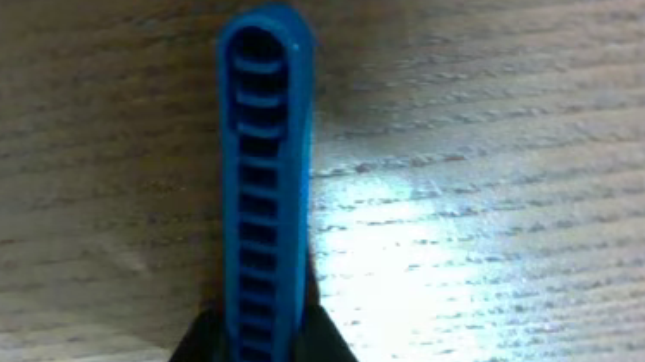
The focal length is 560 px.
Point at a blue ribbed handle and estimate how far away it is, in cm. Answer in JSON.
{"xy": [264, 49], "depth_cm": 7.2}
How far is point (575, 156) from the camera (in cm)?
8.4
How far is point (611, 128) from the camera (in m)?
0.083
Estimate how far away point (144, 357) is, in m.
0.097
